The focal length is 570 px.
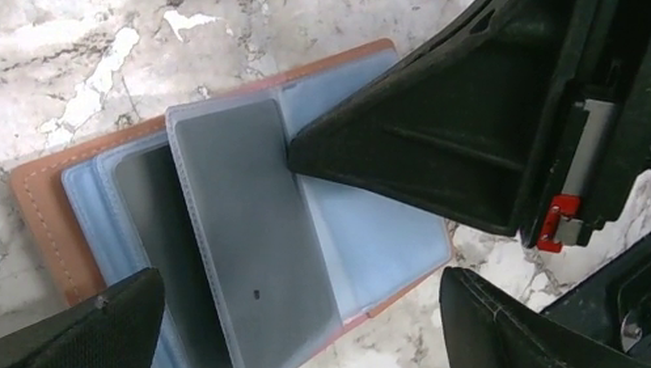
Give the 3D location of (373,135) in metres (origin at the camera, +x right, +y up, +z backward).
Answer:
(0.016, 0.016, -0.189)

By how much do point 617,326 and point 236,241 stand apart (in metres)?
0.31

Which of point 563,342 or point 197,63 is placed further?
point 197,63

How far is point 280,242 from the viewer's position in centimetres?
19.6

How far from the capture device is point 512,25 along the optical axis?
0.16m

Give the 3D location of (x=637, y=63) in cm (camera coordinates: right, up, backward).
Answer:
(7.8, 3.0, -14.3)

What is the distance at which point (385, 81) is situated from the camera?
182mm

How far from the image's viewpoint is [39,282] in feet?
0.52

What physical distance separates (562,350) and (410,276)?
0.503 feet

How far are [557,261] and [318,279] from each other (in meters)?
0.19

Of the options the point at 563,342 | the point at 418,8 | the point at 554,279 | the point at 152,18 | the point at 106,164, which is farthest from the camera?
the point at 554,279

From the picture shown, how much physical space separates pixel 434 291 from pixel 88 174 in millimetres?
168

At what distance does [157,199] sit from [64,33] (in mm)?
54

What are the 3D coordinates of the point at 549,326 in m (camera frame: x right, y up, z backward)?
(0.040, -0.025, -0.100)

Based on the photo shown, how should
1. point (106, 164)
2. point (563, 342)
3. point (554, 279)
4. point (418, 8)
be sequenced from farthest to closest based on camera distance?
point (554, 279) > point (418, 8) > point (106, 164) > point (563, 342)

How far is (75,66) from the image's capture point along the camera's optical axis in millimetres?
166

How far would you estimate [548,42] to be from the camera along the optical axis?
0.518 feet

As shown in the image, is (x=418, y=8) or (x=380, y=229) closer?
(x=380, y=229)

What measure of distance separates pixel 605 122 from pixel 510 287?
0.567 ft

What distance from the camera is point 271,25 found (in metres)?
0.21

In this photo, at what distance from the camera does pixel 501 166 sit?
0.598 feet

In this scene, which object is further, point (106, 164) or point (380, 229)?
point (380, 229)

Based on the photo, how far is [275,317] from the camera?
0.622 feet
